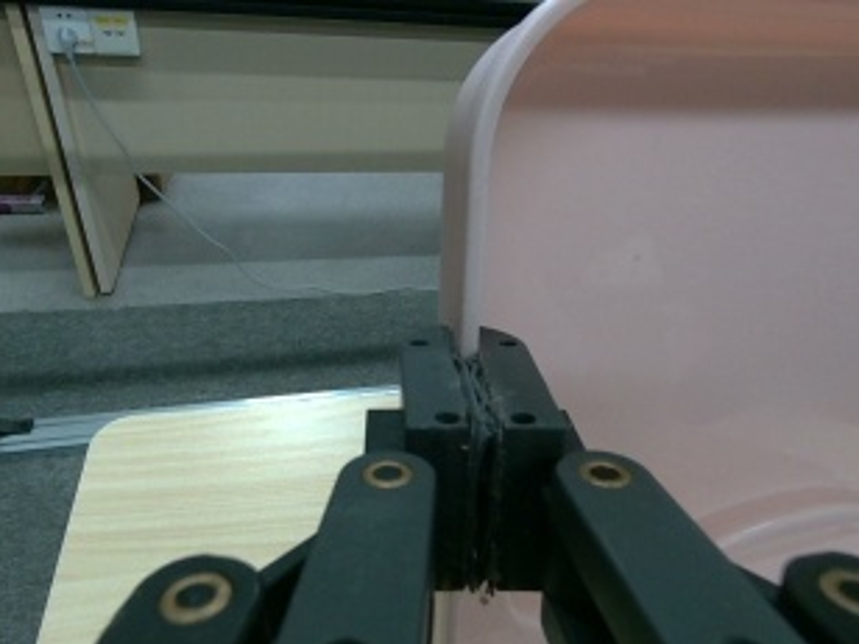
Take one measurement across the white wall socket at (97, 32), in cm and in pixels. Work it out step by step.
Physical span ≈ 17.3 cm
Edges: (42, 29), (136, 35)
Apparent span = √((136 − 42)² + (35 − 29)²) = 94 px
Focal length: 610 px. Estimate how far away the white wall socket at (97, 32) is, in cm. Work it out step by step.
Distance from the camera = focal length × physical span / apparent span = 610 × 17.3 / 94 = 112.3 cm
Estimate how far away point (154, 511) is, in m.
0.338
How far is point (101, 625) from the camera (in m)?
0.286
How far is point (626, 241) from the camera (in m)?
0.170
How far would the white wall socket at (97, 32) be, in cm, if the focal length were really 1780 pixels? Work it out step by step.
Distance from the camera = focal length × physical span / apparent span = 1780 × 17.3 / 94 = 327.6 cm
